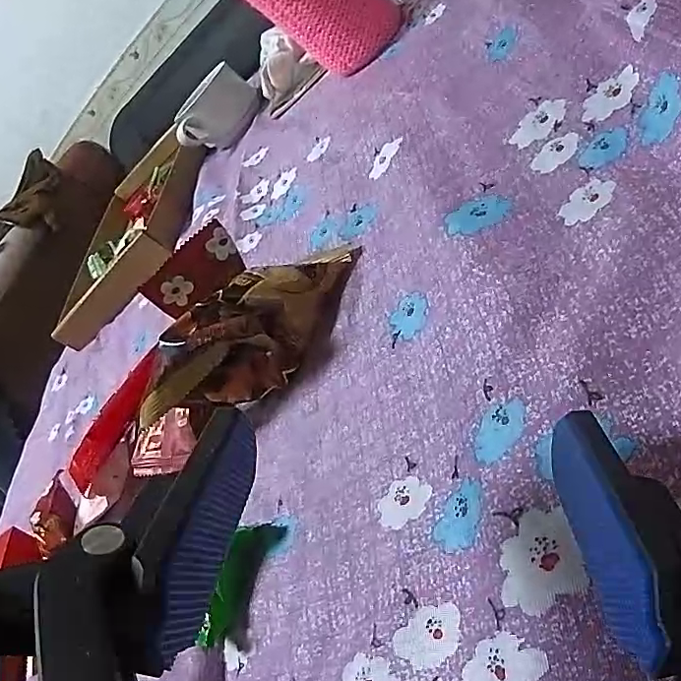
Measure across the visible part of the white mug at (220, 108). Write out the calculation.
Real size ≈ 8.9 cm
Endpoints: (190, 145), (244, 80)
Size in the image = sqrt((244 - 190)^2 + (145 - 80)^2) = 85 px
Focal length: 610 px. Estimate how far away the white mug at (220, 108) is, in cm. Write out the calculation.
Distance from the camera = focal length * real size / size in the image = 610 * 8.9 / 85 = 63.9 cm
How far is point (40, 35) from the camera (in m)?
1.681
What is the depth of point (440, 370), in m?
0.192
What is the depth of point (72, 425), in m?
0.461
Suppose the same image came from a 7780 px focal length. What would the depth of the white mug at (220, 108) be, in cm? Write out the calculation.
Distance from the camera = focal length * real size / size in the image = 7780 * 8.9 / 85 = 814.6 cm
